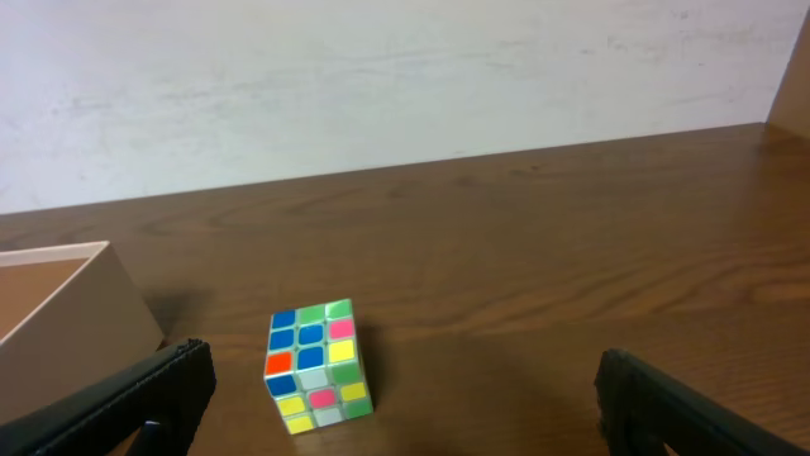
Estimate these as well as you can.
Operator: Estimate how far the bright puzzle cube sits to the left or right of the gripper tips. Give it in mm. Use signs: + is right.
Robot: -52
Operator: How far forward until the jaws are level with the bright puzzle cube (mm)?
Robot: 111
